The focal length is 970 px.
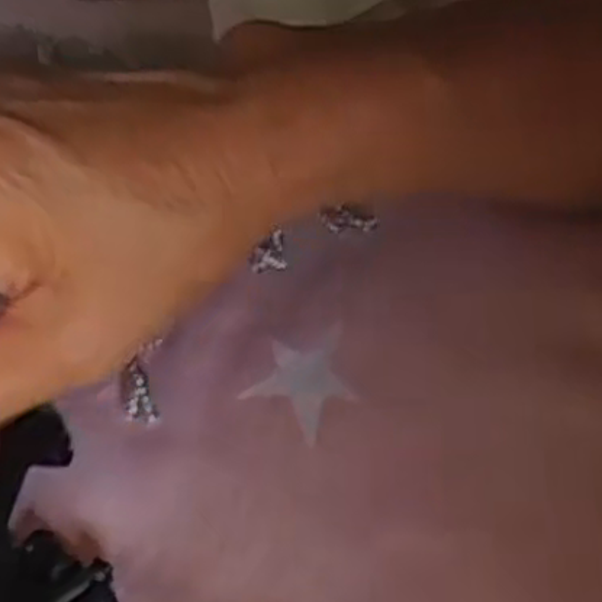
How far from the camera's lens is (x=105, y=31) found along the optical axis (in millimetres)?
380

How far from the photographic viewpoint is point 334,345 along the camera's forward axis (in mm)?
283

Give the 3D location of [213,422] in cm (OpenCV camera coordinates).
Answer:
(-2.4, 3.4, 27.1)

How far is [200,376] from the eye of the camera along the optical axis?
11.05 inches

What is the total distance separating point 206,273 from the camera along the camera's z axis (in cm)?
24.2

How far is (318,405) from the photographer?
273mm

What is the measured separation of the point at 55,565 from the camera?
0.244 meters

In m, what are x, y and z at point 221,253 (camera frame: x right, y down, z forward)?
(-0.019, -0.011, 0.242)

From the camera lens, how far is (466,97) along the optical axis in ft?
0.861

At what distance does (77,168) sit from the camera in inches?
8.78

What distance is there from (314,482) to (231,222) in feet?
0.239

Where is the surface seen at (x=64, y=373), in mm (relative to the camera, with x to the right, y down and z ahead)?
(-56, 18, 234)

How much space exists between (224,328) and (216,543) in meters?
0.067

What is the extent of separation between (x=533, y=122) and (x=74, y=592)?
0.572 ft

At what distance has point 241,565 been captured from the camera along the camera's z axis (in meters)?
0.244

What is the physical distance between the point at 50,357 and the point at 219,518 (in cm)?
6.1

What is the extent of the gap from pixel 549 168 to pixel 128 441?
0.465 ft
